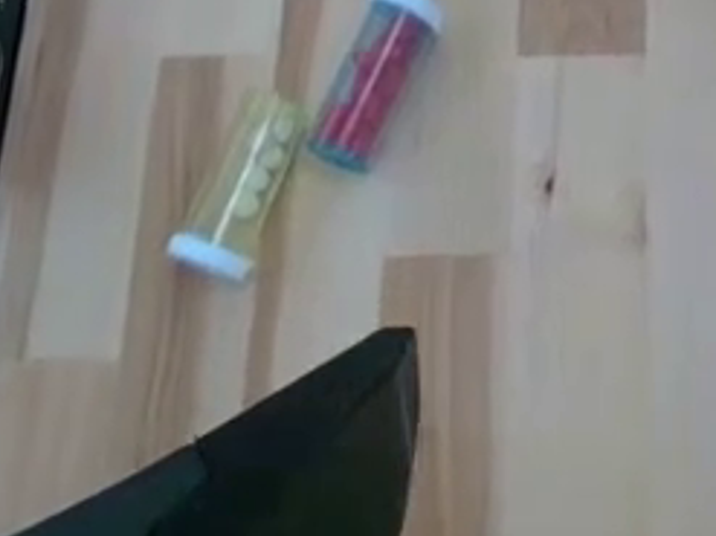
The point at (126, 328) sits 346 millimetres from the camera.
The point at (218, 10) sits 363 millimetres from the camera.
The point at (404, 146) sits 334 millimetres from the camera.
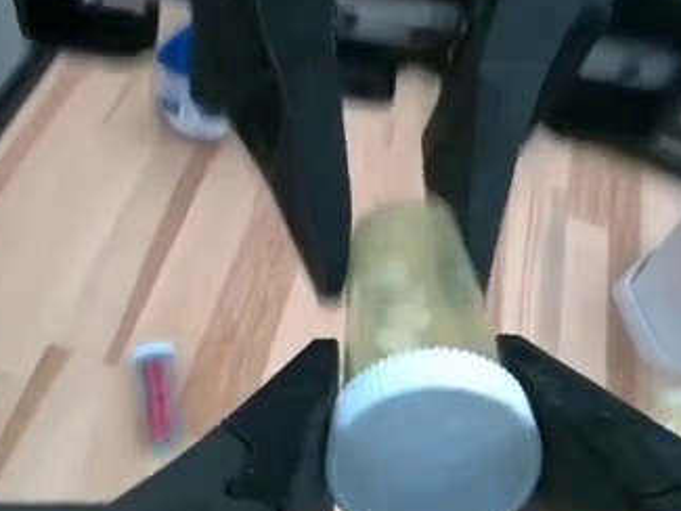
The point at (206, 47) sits 164 millimetres from the camera.
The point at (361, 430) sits 78 millimetres from the camera.
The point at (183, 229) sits 494 millimetres from the camera.
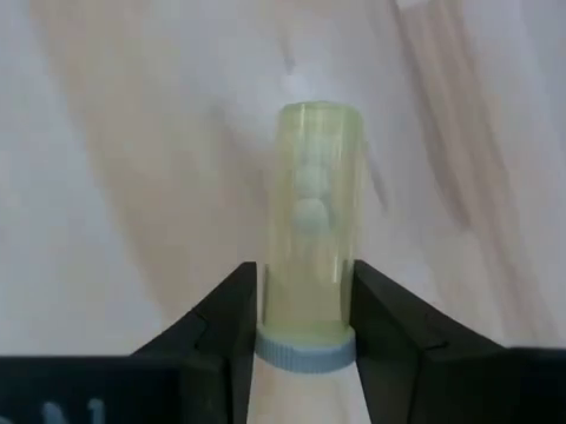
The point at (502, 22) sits 148 millimetres from the camera.
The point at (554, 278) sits 160 millimetres from the camera.
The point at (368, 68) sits 146 millimetres from the camera.
